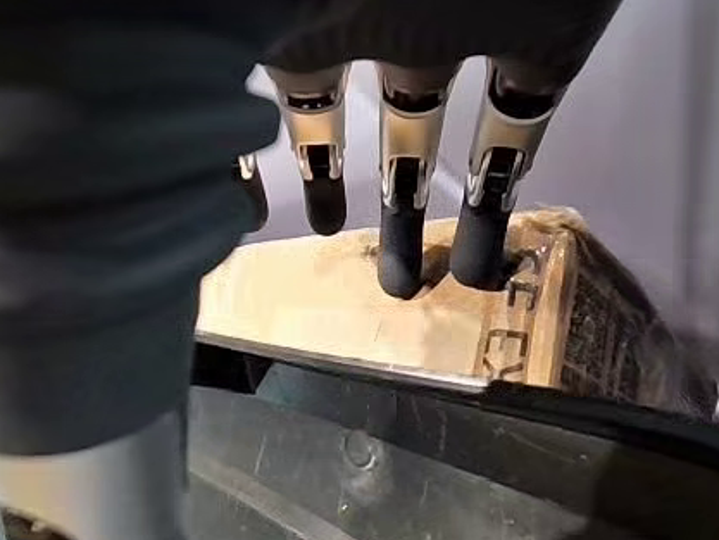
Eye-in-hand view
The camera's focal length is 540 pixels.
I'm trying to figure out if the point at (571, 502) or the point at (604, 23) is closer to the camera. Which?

point at (604, 23)

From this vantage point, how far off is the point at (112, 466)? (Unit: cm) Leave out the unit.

6.5

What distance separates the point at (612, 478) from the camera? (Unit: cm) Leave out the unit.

13.0

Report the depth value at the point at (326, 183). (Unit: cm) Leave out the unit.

16.4

